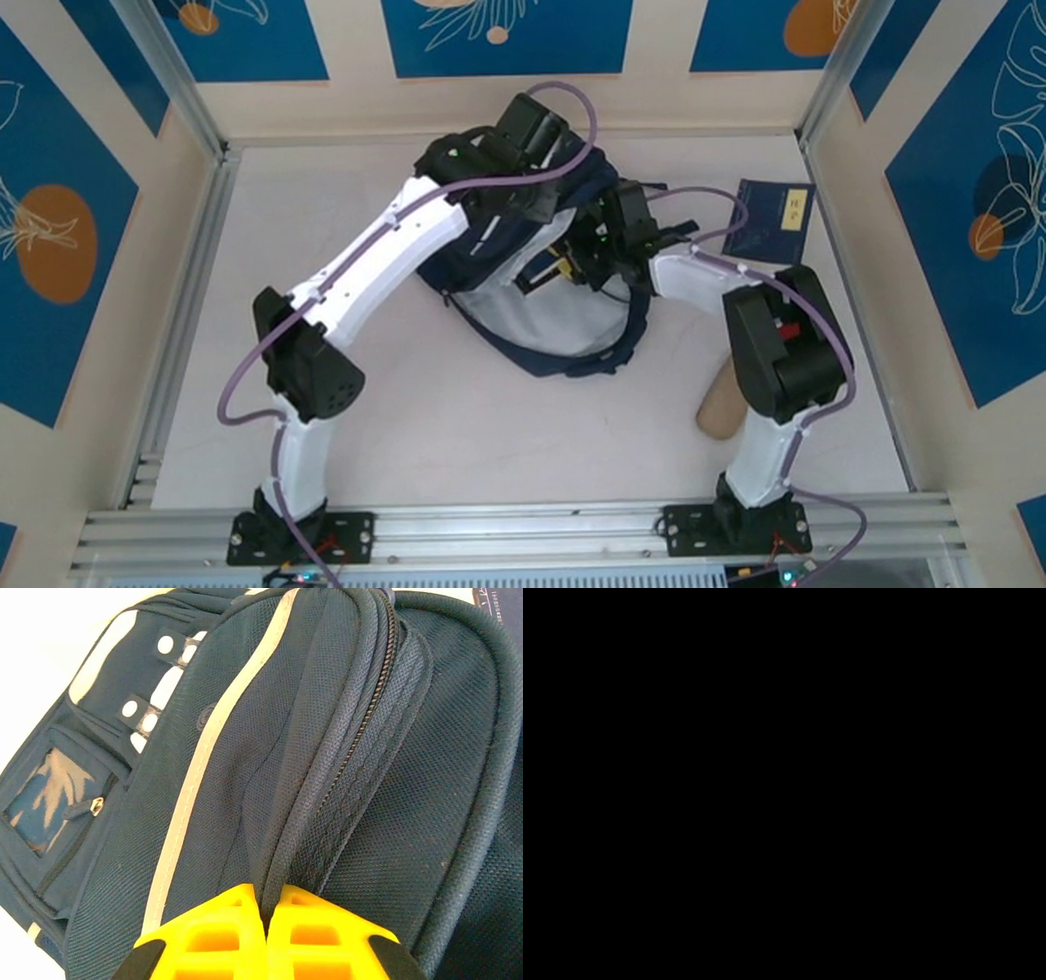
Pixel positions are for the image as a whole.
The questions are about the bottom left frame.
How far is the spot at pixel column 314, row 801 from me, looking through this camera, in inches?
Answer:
The spot at pixel column 314, row 801 sits 3.1 inches from the camera.
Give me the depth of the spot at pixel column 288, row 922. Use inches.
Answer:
From where the picture was taken, the spot at pixel column 288, row 922 is about 2.7 inches away.
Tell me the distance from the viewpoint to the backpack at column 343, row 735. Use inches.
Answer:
The camera sees the backpack at column 343, row 735 at a depth of 3.2 inches.
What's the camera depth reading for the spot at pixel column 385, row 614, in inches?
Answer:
From the viewpoint of this photo, the spot at pixel column 385, row 614 is 3.4 inches away.
